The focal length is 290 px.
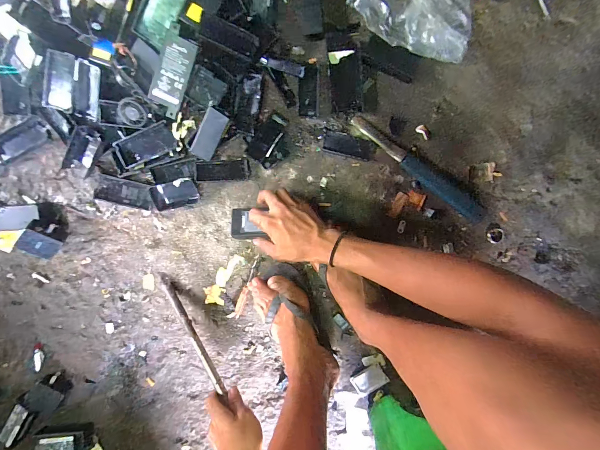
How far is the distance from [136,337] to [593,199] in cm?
90.2

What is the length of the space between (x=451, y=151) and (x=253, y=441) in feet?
1.902

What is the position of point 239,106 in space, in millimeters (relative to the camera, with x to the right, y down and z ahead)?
(-103, -201, 501)

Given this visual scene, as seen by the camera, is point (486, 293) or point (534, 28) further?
point (534, 28)

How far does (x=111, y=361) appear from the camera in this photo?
0.572m

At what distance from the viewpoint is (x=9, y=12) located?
462 mm

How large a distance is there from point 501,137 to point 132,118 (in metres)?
0.657

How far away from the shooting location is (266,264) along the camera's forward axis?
55.8 centimetres

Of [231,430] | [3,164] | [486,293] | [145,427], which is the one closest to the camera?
[486,293]

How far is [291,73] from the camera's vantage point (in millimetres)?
504

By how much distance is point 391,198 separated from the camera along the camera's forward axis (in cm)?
54.7

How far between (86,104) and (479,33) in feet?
2.287

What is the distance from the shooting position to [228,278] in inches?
21.74

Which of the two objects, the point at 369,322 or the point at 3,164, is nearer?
the point at 369,322

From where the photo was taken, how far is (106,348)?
0.568 m

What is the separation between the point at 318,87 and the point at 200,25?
206 millimetres

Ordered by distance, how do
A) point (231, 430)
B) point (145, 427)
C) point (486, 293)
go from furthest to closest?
point (145, 427)
point (231, 430)
point (486, 293)

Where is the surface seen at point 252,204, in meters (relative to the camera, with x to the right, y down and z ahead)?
(-0.088, -0.039, 0.544)

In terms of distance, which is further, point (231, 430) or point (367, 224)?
point (367, 224)

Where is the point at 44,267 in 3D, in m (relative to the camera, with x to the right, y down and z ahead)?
(-0.480, 0.080, 0.553)

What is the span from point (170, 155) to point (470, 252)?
1.878 feet

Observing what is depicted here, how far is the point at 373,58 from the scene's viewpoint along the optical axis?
51.2 cm

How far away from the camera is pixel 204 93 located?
47.2 cm
